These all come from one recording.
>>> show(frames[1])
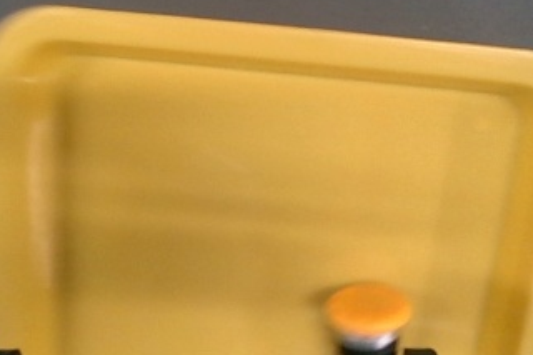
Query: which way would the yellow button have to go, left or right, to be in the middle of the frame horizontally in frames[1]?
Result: left
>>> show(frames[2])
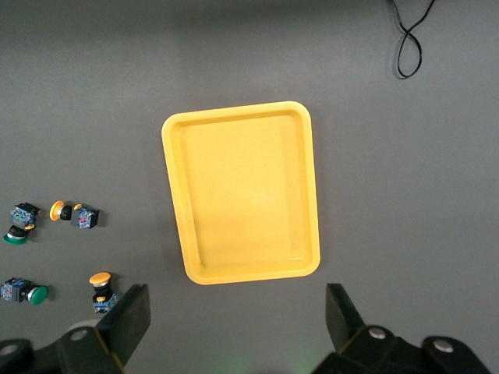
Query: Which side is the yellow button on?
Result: left
